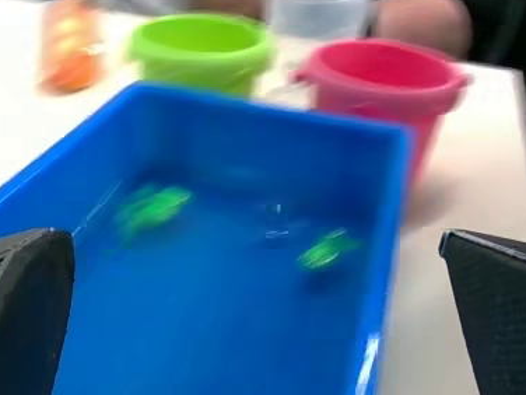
What does the green toy fish at pixel 151,209 measure lengthwise in inches?
about 2.1 inches
